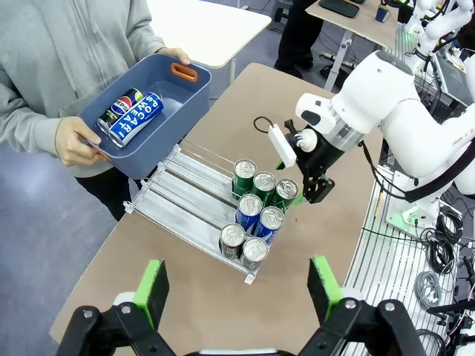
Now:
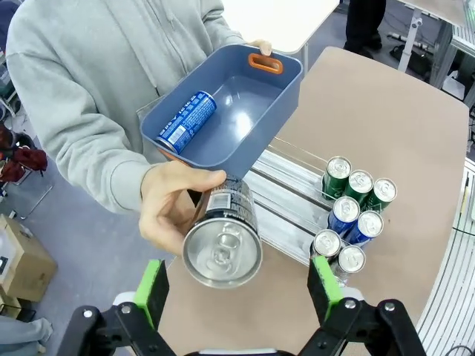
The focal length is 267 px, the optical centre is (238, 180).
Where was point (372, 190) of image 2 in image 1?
[274, 188]
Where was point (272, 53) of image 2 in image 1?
[190, 64]
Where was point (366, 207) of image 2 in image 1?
[271, 205]
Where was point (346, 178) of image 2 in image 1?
[251, 178]
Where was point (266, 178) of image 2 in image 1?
[182, 179]
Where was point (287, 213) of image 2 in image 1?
[199, 211]
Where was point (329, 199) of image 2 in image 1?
[238, 198]
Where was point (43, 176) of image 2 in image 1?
out of view
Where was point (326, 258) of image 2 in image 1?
[232, 249]
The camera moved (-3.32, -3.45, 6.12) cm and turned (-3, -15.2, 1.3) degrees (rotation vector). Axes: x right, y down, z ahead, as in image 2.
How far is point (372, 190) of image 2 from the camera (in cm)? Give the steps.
In image 1: (274, 188)
Lens distortion: too large to triangulate
Estimated depth ≈ 48.9 cm
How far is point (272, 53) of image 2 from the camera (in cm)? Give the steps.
In image 1: (190, 64)
Lens distortion: too large to triangulate
Estimated depth ≈ 48.7 cm
